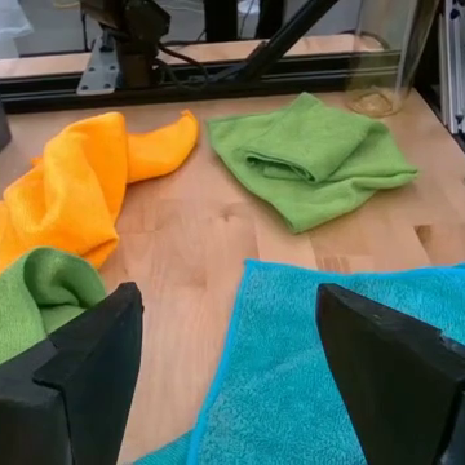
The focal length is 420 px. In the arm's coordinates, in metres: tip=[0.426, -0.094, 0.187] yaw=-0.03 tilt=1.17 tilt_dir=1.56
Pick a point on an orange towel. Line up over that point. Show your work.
Orange towel: pixel (56, 211)
Going straight down, the gripper lands: below the image
Error right in the image ≈ -0.125 m
Error up in the image ≈ 0.189 m
Image right, in the arm's axes = (cos(yaw), sin(yaw)) = (cos(-0.03), sin(-0.03)) = (1.000, -0.030)
Image up, in the arm's axes = (-sin(yaw), cos(yaw)) = (0.030, 1.000)
Move = error right · image right + error up · image up = -0.125 · (1.000, -0.030) + 0.189 · (0.030, 1.000) = (-0.119, 0.193) m
Goal = tip + move = (0.426, -0.094) + (-0.119, 0.193) = (0.307, 0.099) m
Distance to move = √((-0.119)² + 0.193²) = 0.227 m
Lined up before the move (within 0.02 m)? 0.227 ≥ 0.02, so no
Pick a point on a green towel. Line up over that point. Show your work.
Green towel: pixel (311, 155)
Going straight down, the gripper lands: below the image
Error right in the image ≈ 0.100 m
Error up in the image ≈ 0.288 m
Image right, in the arm's axes = (cos(yaw), sin(yaw)) = (cos(-0.03), sin(-0.03)) = (1.000, -0.030)
Image up, in the arm's axes = (-sin(yaw), cos(yaw)) = (0.030, 1.000)
Move = error right · image right + error up · image up = 0.100 · (1.000, -0.030) + 0.288 · (0.030, 1.000) = (0.109, 0.285) m
Goal = tip + move = (0.426, -0.094) + (0.109, 0.285) = (0.535, 0.191) m
Distance to move = √(0.109² + 0.285²) = 0.305 m
Lined up before the move (within 0.02 m)? 0.305 ≥ 0.02, so no
